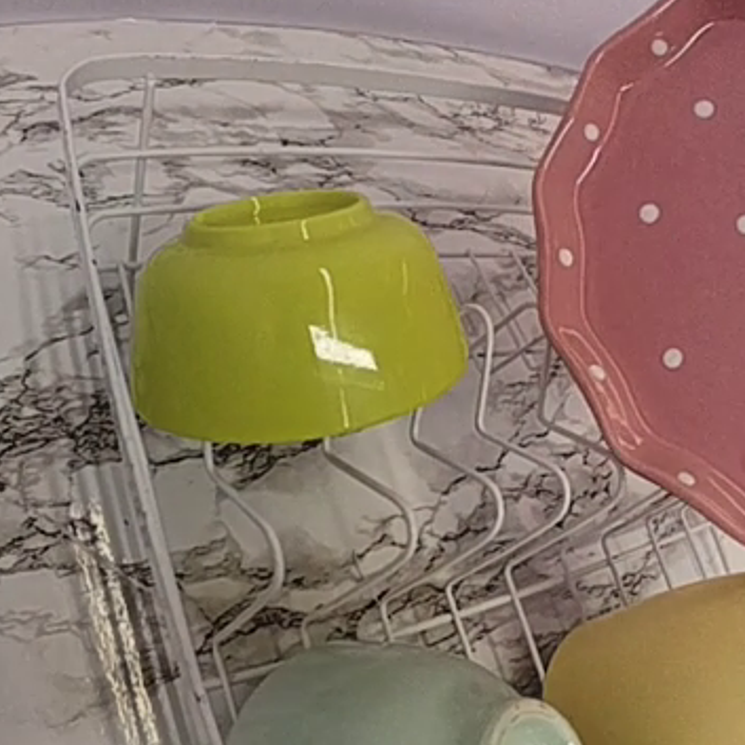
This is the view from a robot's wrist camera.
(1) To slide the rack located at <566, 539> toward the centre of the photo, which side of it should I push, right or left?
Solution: right
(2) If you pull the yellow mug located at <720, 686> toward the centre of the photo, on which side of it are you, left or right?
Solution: left
